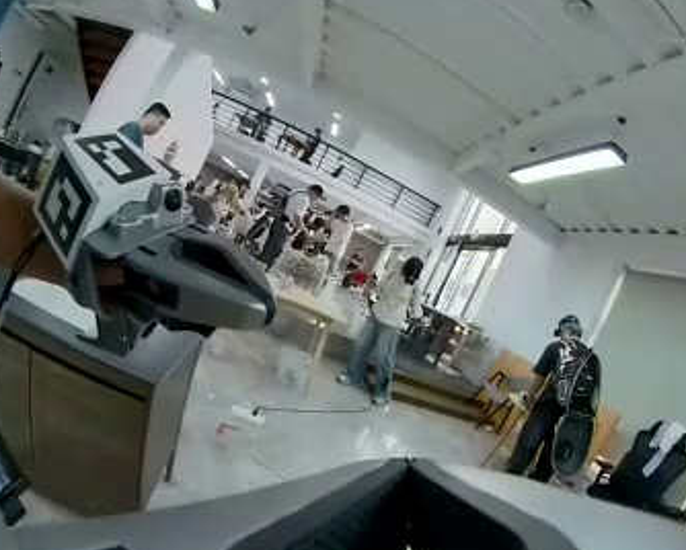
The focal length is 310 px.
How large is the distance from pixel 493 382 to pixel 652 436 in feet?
6.539

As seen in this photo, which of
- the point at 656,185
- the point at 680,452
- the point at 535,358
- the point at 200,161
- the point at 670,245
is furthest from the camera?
the point at 200,161

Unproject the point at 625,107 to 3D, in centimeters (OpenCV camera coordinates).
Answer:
(152.4, -103.4, 122.1)

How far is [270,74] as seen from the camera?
3050 millimetres

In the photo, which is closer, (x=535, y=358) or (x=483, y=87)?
(x=483, y=87)

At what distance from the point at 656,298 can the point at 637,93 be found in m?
2.233

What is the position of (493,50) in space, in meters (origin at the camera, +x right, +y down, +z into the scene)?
(0.871, -1.475, 1.628)

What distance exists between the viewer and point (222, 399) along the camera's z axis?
1.980 meters

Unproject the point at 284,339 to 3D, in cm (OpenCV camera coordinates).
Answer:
(-67.5, 72.0, 353.3)

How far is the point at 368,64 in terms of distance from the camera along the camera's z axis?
2.516 metres

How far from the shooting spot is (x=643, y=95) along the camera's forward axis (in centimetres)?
104.9

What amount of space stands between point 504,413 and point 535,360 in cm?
79.0

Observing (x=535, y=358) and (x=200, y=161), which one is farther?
(x=200, y=161)

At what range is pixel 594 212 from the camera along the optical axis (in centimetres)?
263.2

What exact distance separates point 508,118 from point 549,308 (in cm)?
243.7

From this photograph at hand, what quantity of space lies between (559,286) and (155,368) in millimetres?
4084

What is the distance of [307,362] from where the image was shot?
100.89 inches

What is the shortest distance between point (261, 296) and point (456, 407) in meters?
3.690

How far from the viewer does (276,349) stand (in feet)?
10.411

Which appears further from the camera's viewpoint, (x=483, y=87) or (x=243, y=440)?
(x=483, y=87)

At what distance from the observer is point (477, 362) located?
4126 millimetres

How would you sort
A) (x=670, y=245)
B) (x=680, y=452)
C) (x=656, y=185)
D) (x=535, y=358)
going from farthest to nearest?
(x=535, y=358) → (x=670, y=245) → (x=656, y=185) → (x=680, y=452)

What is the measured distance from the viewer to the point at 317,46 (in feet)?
8.073
